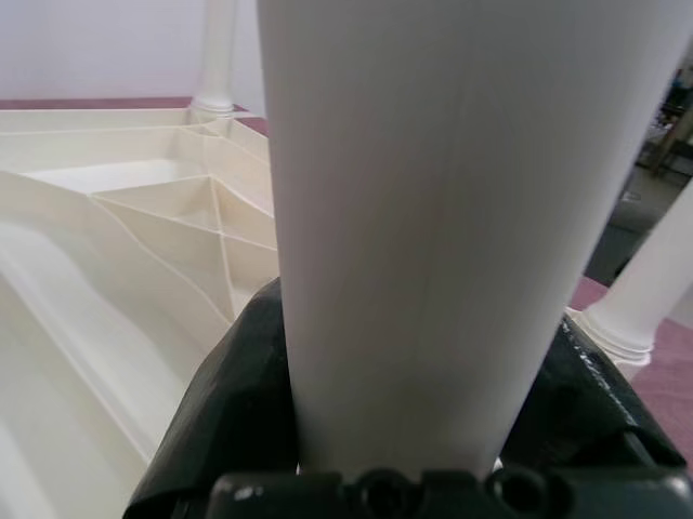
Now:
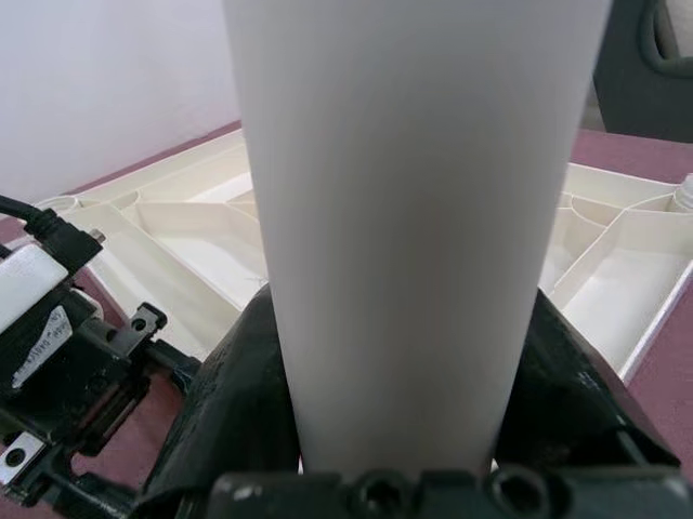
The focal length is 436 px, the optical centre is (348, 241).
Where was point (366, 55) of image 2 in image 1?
out of view
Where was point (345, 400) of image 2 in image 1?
moved
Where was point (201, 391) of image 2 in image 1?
on the gripper
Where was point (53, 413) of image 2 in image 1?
out of view
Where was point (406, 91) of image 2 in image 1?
out of view
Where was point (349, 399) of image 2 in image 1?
moved
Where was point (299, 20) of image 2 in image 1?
out of view
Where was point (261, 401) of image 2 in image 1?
on the gripper
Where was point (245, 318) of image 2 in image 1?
on the gripper
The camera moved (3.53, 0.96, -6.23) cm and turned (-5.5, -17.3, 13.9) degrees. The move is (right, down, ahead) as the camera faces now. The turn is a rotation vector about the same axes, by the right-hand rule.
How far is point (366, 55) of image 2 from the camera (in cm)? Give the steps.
In image 1: out of view, so can't triangulate
Estimated depth ≈ 5.0 cm
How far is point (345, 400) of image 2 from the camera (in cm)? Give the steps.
In image 1: it moved, so can't triangulate
Estimated depth ≈ 5.7 cm
